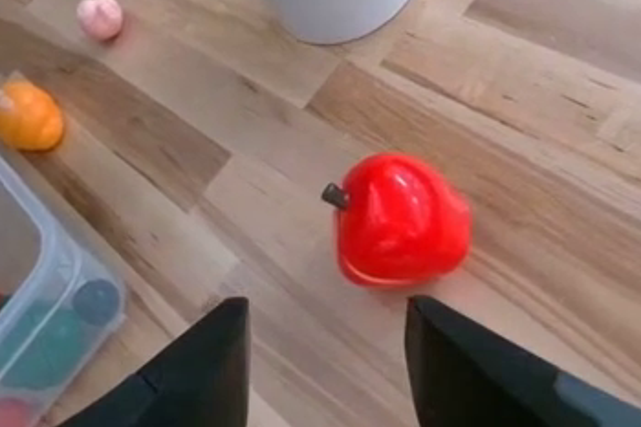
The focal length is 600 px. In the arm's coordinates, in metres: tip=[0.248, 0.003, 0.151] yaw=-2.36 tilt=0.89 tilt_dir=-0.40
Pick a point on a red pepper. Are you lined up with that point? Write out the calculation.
Red pepper: pixel (401, 218)
Spot straight below the gripper: (474, 423)
Error right in the image ≈ -0.011 m
Error up in the image ≈ 0.074 m
Image right, in the arm's axes = (cos(yaw), sin(yaw)) = (cos(-2.36), sin(-2.36)) = (-0.710, -0.704)
Image up, in the arm's axes = (-sin(yaw), cos(yaw)) = (0.704, -0.710)
Move = error right × image right + error up × image up = -0.011 × (-0.710, -0.704) + 0.074 × (0.704, -0.710) = (0.060, -0.045) m
Goal = tip + move = (0.248, 0.003) + (0.060, -0.045) = (0.308, -0.042) m
Length of the move = √(0.060² + (-0.045)²) = 0.075 m
Lined up (within 0.02 m)? 0.075 ≥ 0.02, so no
